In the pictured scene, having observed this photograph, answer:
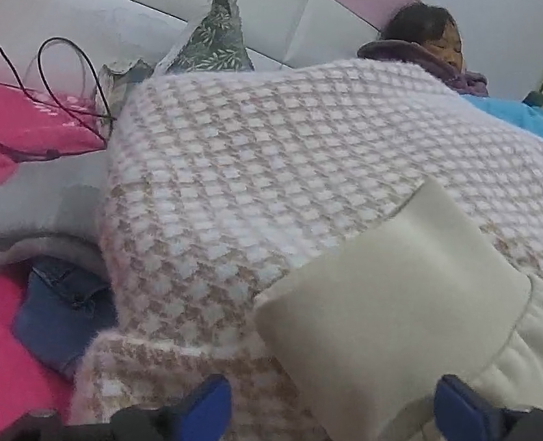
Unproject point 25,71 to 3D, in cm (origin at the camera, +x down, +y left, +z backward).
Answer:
(-25.1, 41.2, -69.8)

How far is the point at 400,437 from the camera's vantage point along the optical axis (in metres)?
0.15

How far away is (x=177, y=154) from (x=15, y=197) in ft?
0.73

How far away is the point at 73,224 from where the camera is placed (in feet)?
1.07

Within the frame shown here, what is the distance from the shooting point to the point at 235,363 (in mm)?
177

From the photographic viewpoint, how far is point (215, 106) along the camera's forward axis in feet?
0.92

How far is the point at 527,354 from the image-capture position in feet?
0.55

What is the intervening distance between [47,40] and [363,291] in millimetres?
739

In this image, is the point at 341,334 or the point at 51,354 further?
the point at 51,354

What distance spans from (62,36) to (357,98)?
0.61m

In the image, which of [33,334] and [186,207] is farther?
[33,334]

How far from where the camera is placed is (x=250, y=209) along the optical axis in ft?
0.77

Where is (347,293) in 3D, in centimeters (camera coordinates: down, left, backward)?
(2.6, -2.7, -17.1)

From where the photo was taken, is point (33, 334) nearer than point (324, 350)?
No

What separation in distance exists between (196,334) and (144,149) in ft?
0.36

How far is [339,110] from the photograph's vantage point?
11.88 inches

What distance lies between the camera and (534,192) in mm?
288

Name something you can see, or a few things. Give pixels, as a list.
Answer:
- checked blanket (331, 164)
